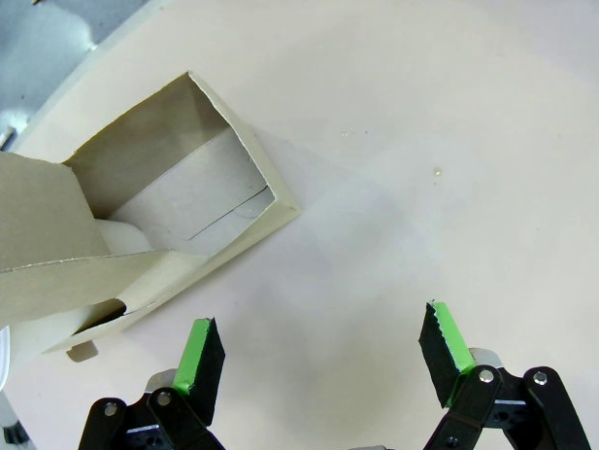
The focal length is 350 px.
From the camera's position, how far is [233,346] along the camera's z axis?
245 millimetres

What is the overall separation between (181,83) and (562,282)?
0.950ft

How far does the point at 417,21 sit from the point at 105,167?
0.258m

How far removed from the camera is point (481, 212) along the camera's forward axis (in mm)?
225

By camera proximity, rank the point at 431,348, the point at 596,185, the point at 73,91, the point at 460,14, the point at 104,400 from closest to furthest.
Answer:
the point at 104,400
the point at 431,348
the point at 596,185
the point at 460,14
the point at 73,91

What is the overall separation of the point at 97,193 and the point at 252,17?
19.0 cm

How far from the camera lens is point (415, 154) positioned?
23.5 cm

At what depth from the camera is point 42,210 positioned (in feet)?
0.418

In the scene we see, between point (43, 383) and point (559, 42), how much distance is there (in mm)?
600

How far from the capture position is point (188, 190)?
25.9 cm

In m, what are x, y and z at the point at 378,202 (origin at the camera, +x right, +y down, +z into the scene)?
(0.054, -0.015, 0.237)

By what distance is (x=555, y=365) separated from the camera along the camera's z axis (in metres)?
0.206

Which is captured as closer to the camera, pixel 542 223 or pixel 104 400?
pixel 104 400

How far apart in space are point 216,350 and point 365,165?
6.47 inches

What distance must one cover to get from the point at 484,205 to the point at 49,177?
270 millimetres

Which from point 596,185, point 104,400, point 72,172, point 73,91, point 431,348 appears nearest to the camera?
point 104,400

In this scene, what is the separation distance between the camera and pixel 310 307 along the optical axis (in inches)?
9.41

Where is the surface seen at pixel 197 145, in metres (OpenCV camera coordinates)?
(-0.076, -0.060, 0.252)

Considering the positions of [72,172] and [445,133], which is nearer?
[72,172]

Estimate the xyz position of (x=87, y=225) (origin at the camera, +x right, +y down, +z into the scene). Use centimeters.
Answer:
(-11.0, -0.1, 16.0)

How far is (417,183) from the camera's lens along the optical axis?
0.767 ft

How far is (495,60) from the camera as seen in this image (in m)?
0.230

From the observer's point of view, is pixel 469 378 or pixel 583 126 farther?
pixel 583 126
